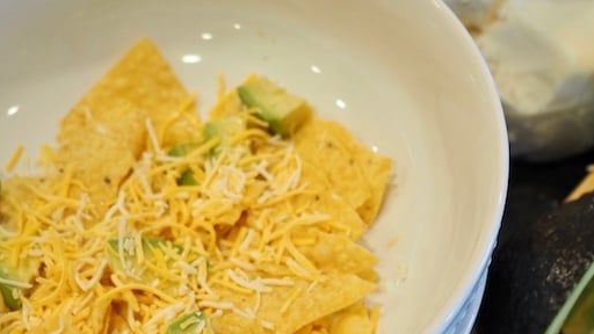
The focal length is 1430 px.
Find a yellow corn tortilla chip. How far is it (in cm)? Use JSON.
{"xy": [124, 121], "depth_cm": 53.0}
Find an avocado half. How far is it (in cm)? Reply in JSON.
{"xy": [553, 274], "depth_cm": 51.7}
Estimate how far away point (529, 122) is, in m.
0.593
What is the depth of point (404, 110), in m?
0.548
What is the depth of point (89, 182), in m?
0.519
